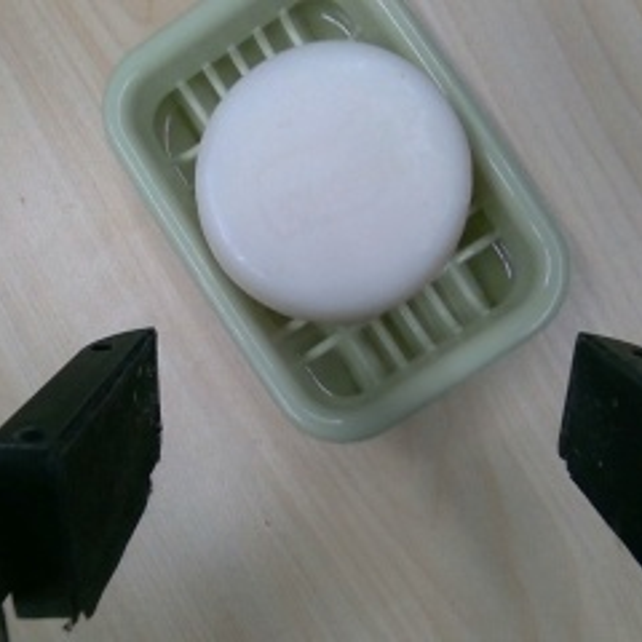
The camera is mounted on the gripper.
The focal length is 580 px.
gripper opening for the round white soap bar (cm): 6.2
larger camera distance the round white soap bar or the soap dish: soap dish
